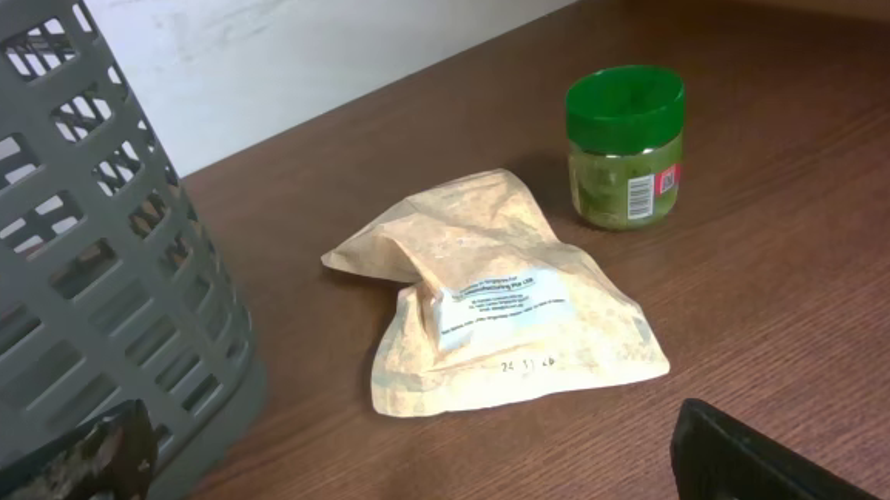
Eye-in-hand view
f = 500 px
To line up with the gripper, the laundry basket near (87, 312) should be shifted sideways, as seen in the image, to the right.
Along the image's vertical axis, the laundry basket near (87, 312) is displaced from the small green-lidded jar in this direction: down.
Compared with the small green-lidded jar, the jaws are further to the left in the image.
